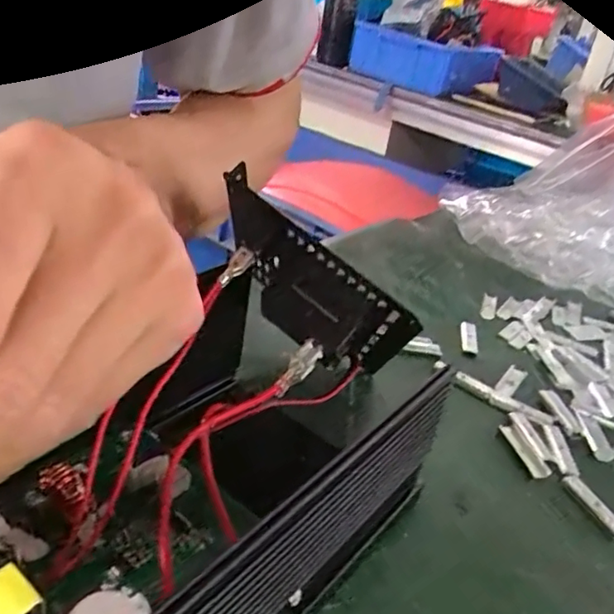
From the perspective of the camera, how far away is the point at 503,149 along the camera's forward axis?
0.782 meters

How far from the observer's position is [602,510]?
226 mm

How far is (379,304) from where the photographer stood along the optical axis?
20.3 cm

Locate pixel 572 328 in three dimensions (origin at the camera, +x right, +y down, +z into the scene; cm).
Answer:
(15.6, 1.3, 34.8)

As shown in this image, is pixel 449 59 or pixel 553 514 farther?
pixel 449 59

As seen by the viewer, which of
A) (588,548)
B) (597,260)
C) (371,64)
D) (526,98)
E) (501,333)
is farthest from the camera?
(371,64)

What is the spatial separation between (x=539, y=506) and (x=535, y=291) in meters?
0.173

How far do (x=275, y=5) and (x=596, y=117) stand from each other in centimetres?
39.2

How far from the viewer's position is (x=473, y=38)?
94.1cm

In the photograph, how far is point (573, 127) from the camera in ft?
2.626

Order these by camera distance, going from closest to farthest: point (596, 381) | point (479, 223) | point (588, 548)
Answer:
point (588, 548)
point (596, 381)
point (479, 223)

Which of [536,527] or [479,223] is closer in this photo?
[536,527]

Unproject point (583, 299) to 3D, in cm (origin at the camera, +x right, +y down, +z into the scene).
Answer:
(17.2, -0.4, 36.7)

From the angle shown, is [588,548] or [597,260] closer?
[588,548]

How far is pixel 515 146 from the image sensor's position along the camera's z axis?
2.501ft

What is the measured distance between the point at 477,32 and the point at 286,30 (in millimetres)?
768

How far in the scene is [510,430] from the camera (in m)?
0.263

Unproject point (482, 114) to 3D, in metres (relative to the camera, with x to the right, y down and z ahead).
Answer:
(0.259, -0.285, 0.875)

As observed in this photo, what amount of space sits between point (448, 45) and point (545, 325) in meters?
0.701

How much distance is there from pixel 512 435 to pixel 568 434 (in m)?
0.025

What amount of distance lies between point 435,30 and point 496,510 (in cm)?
86.6

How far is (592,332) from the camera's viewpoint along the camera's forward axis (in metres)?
0.347

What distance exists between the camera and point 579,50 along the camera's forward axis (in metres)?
0.872
